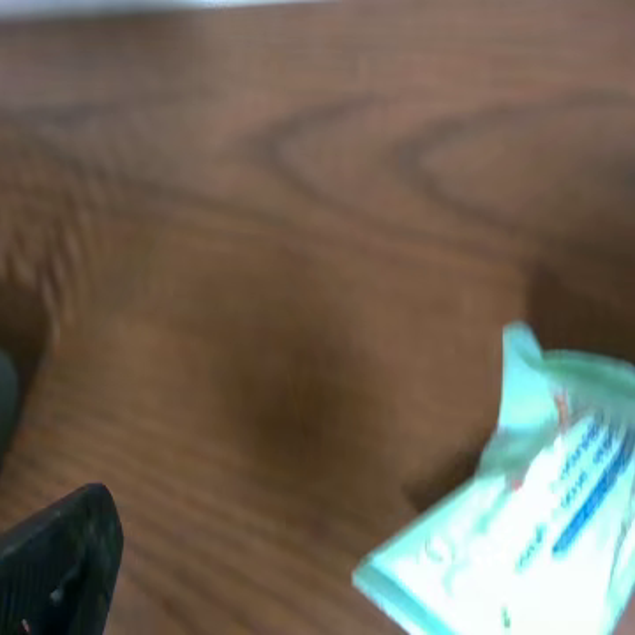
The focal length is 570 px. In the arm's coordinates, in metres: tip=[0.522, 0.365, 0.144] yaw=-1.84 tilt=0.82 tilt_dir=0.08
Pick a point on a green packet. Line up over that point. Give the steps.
Green packet: pixel (517, 561)
Where the gripper would land: (503, 520)
Gap right in the image ~ 0.003 m
Gap up in the image ~ -0.013 m
Image right, in the arm's axes = (cos(yaw), sin(yaw)) = (cos(-1.84), sin(-1.84)) = (-0.266, -0.964)
Image up, in the arm's axes = (-sin(yaw), cos(yaw)) = (0.964, -0.266)
Move = gap right * image right + gap up * image up = 0.003 * (-0.266, -0.964) + (-0.013) * (0.964, -0.266) = (-0.013, 0.001) m
New position = tip + move = (0.522, 0.365) + (-0.013, 0.001) = (0.509, 0.366) m
Length of the move = sqrt((-0.013)**2 + 0.001**2) = 0.013 m
Lined up before the move (within 0.02 m)? 0.013 < 0.02, so yes
